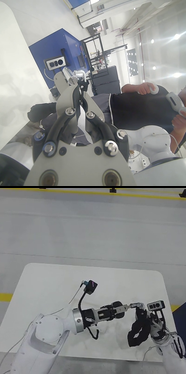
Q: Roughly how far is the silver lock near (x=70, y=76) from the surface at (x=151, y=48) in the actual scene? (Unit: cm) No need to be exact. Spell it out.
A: six hundred twenty-five centimetres
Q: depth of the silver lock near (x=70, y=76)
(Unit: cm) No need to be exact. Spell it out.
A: seventeen centimetres
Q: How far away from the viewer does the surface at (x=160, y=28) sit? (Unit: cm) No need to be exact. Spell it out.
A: three hundred ninety-nine centimetres
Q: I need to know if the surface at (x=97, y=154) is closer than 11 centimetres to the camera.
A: yes
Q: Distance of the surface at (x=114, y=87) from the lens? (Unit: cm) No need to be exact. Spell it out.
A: four hundred sixty-eight centimetres
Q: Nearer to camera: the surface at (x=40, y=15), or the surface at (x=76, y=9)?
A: the surface at (x=40, y=15)
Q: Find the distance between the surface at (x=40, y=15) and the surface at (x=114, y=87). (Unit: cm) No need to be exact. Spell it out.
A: four hundred seven centimetres
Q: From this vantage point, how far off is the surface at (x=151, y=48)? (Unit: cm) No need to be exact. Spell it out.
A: four hundred eighty-five centimetres
